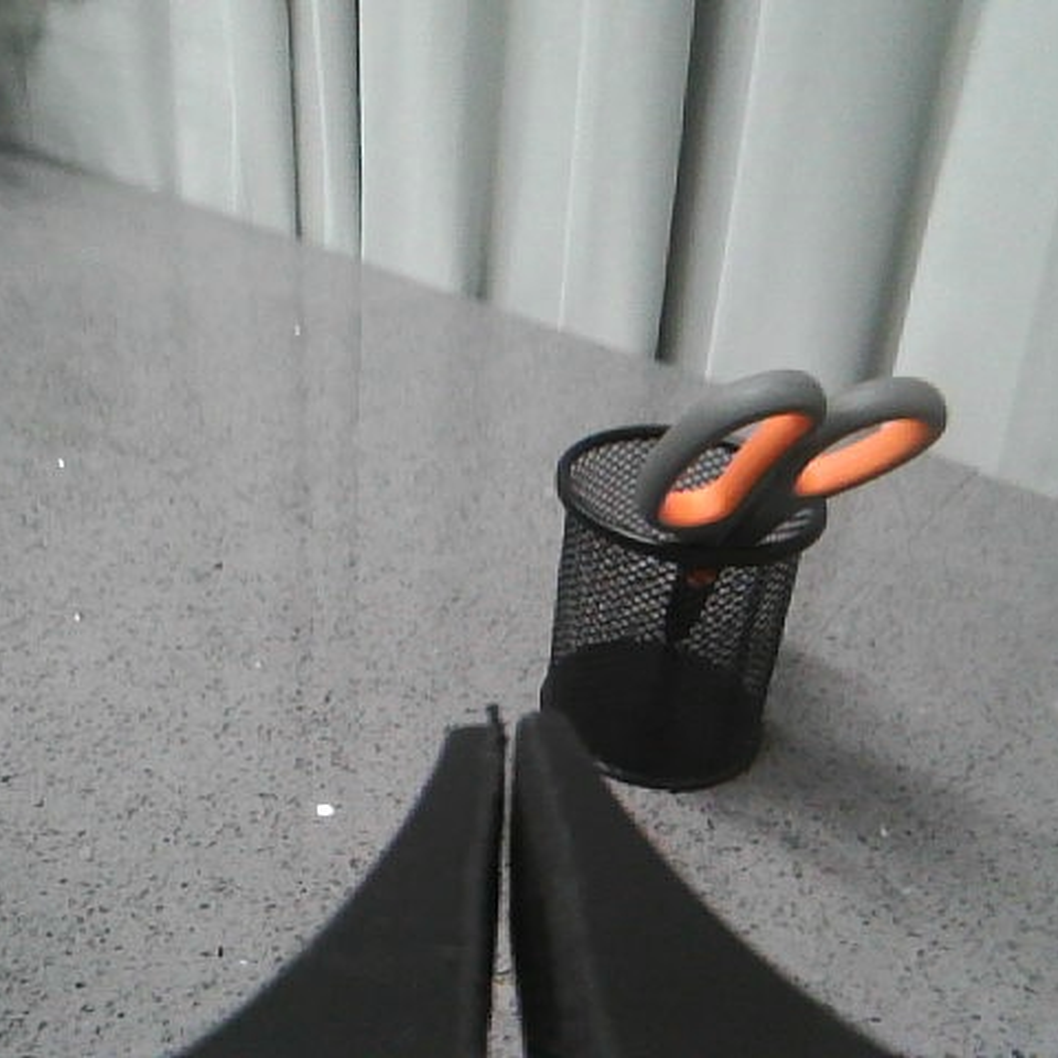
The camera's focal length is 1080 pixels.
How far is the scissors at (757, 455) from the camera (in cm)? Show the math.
Actual size: about 7.5 cm
Opposite edges: (647, 516), (898, 377)
Size in pixels = sqrt((898 - 647)^2 + (516 - 377)^2) = 287 px
Distance = focal length * actual size / size in pixels = 1080 * 7.5 / 287 = 28.2 cm
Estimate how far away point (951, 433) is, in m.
0.625
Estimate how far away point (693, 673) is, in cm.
34.8
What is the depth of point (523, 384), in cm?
67.0
